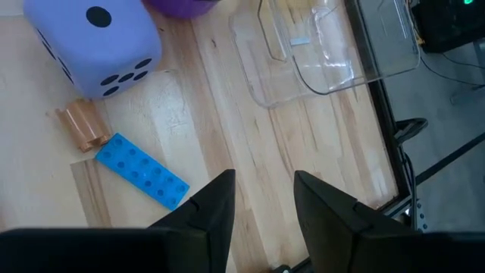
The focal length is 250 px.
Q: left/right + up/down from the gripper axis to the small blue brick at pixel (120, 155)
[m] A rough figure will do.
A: To line the gripper up with the small blue brick at pixel (120, 155) in its own frame, it should move 0.13 meters left and 0.05 meters down.
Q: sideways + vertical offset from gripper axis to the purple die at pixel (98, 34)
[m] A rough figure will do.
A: The alignment correction needed for the purple die at pixel (98, 34) in gripper coordinates is 0.12 meters left and 0.06 meters up.
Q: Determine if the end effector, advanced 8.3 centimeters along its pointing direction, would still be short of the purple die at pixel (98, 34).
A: Yes.
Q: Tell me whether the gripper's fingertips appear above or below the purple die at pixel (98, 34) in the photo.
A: In the photo, the gripper's fingertips are below the purple die at pixel (98, 34).
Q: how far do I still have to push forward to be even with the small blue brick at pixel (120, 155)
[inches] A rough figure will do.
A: The forward distance from the fingertips along the tool axis to the small blue brick at pixel (120, 155) is 5 inches.
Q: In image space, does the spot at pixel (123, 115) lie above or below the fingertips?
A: In the photo, the spot at pixel (123, 115) is above the fingertips.
